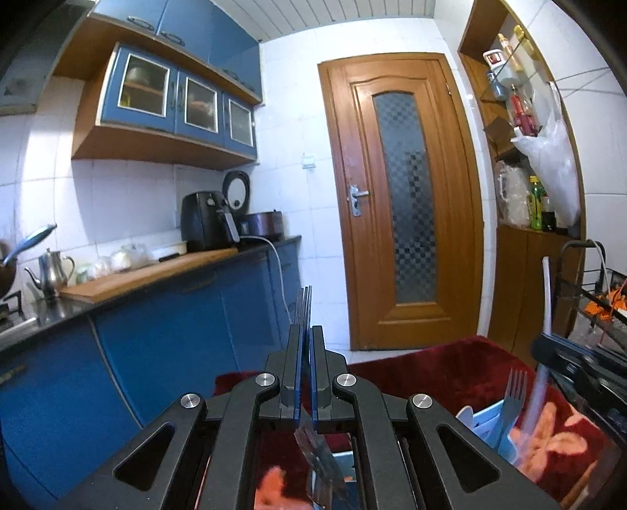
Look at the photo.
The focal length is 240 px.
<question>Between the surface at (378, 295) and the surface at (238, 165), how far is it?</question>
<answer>1.22 meters</answer>
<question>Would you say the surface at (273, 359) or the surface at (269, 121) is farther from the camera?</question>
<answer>the surface at (269, 121)</answer>
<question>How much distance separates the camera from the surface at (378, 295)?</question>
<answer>1.41 meters</answer>
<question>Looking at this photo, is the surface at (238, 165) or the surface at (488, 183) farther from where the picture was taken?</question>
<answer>the surface at (238, 165)</answer>
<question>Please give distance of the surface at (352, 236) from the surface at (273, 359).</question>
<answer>1.33 meters</answer>
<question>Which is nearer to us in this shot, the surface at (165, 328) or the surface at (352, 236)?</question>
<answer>the surface at (165, 328)</answer>
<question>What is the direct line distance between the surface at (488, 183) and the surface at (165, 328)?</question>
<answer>1.63 meters</answer>
